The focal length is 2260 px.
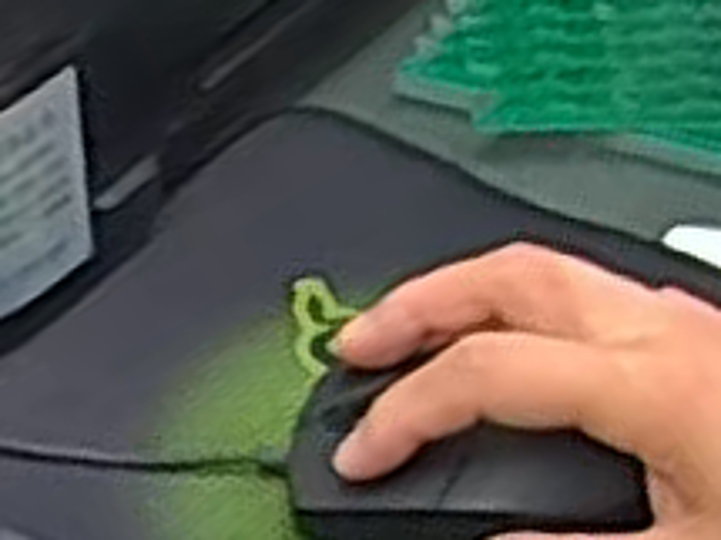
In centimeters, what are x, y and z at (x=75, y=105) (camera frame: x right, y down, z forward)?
(-7.0, -4.1, 56.8)

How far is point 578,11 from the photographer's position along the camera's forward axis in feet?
2.279

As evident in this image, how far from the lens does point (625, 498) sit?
50.6 centimetres

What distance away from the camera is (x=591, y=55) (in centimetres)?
67.7

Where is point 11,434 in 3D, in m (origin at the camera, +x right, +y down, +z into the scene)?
(-0.090, 0.043, 0.590)

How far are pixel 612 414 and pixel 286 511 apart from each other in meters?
0.090

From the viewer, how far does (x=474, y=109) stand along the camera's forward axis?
2.172ft

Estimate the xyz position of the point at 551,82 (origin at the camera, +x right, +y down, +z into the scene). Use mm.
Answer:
(56, -55, 667)

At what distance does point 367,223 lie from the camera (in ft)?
2.095

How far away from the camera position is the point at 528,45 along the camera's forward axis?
680 millimetres

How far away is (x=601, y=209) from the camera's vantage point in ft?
2.071

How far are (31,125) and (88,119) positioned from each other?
0.074 ft

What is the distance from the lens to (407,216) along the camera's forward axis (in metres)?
0.637

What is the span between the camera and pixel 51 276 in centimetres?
58.7
